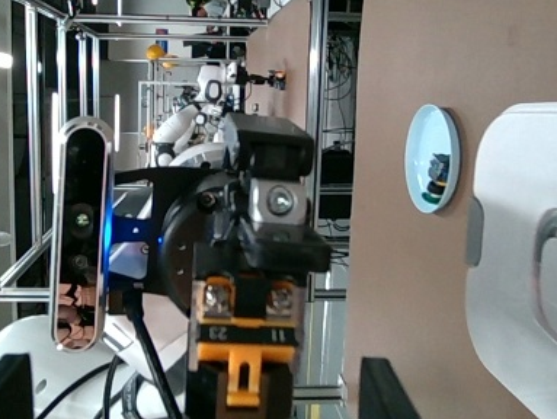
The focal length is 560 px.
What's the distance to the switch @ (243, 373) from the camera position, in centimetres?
21 cm
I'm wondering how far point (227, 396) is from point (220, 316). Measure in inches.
1 in
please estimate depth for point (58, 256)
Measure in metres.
0.26 m
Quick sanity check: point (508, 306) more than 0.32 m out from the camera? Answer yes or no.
yes
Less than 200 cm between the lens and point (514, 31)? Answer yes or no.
yes
